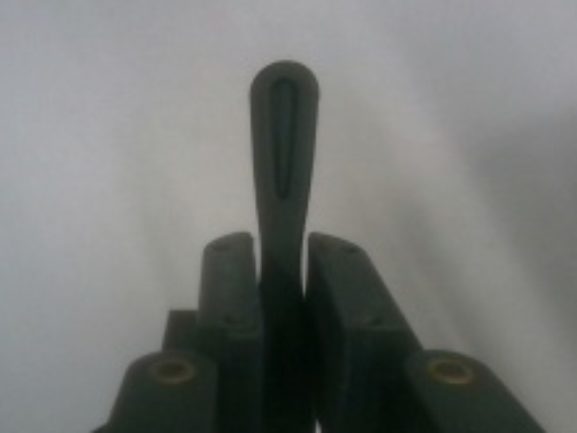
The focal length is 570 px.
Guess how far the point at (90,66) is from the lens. The depth is 20.0cm.
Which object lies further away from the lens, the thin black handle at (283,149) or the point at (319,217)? The point at (319,217) is more distant.
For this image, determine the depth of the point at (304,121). That's 9.4cm.
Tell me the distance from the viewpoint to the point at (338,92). I'd say 20.7cm.
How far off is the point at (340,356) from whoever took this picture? The camera is 7.5cm from the point at (340,356).
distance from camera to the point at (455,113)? Roughly 21.0cm from the viewpoint.
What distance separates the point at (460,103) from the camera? It's roughly 21.1cm from the lens.
